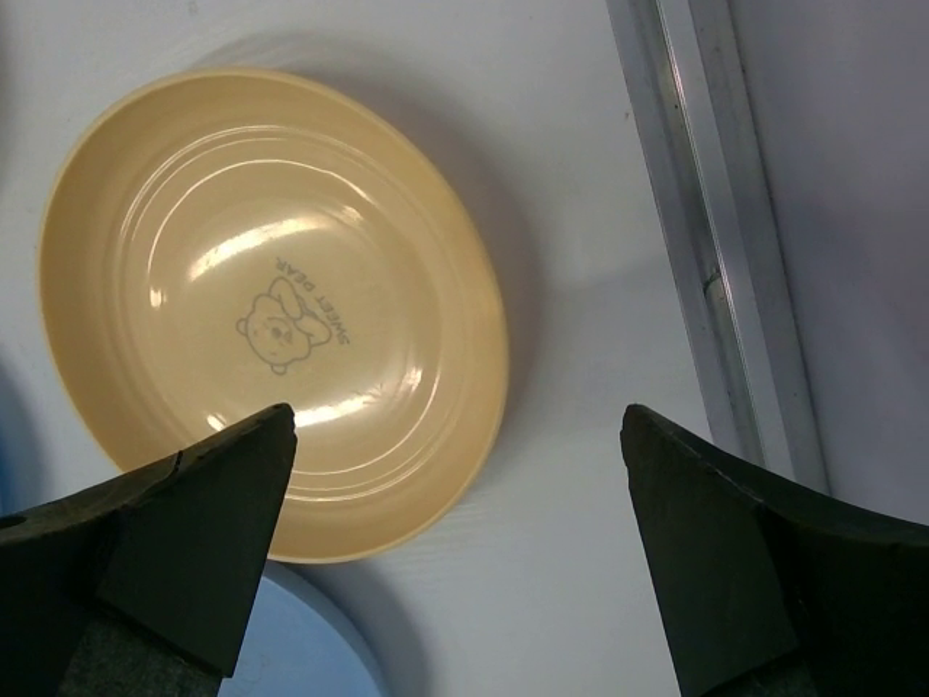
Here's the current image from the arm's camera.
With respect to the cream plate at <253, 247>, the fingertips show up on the right side of the frame.
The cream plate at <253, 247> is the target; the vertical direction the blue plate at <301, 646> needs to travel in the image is up.
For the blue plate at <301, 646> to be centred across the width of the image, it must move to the right.
